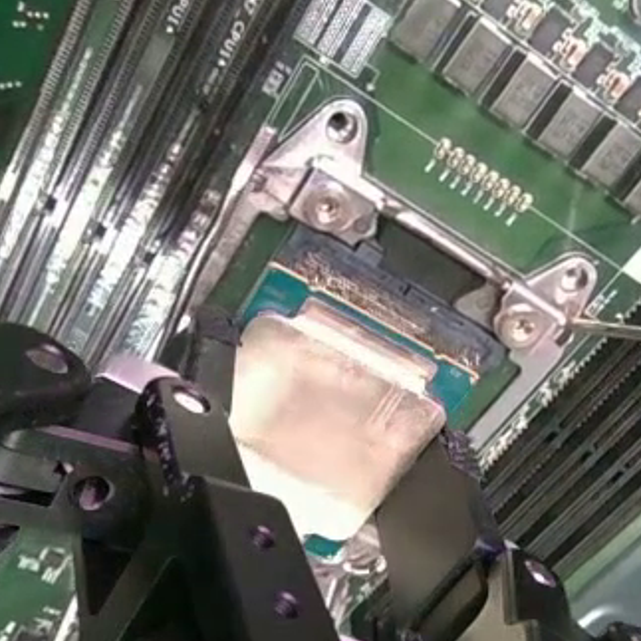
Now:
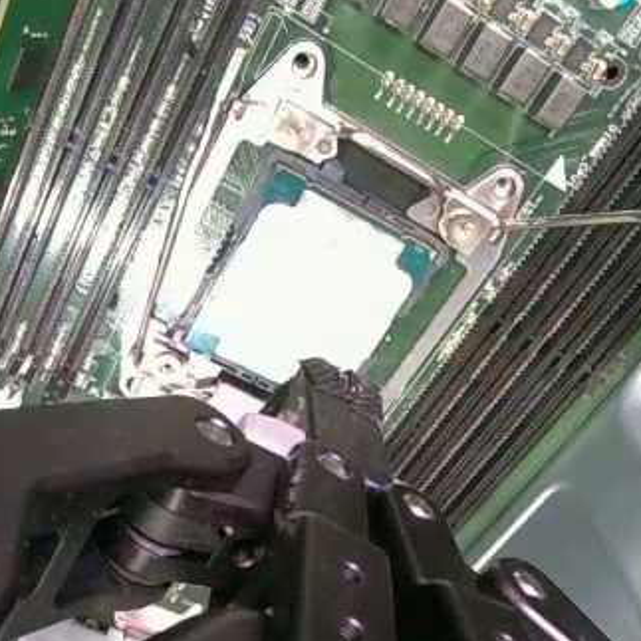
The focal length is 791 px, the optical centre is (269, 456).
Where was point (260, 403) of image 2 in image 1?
hidden
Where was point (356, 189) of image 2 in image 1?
[396, 276]
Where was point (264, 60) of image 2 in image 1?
[292, 119]
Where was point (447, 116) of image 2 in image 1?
[512, 194]
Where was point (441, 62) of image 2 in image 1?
[510, 132]
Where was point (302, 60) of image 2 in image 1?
[339, 121]
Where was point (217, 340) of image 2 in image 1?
hidden
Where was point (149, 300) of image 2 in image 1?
hidden
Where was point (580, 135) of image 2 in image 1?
out of view
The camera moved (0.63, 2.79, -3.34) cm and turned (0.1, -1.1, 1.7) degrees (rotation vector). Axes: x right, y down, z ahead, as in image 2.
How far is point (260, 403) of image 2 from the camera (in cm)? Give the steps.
In image 1: hidden, so can't triangulate
Depth ≈ 22.0 cm
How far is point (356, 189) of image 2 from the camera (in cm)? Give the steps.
In image 1: (396, 276)
Lens distortion: small
With the camera's turn undone = (396, 276) rotated by (-0.1, 1.1, -1.7) degrees = (406, 273)
Disparity in y = 273 − 189 = 84 px
Pixels from centre = 273 − 456 = -183 px
Depth = (focal length × move down − pixels from centre × move ahead) ÷ disparity = (791 × 2.79 − (-183) × (-3.34)) ÷ 84 = (2206.89 − 611.22) ÷ 84 = 1595.67 ÷ 84 = 19.0 cm
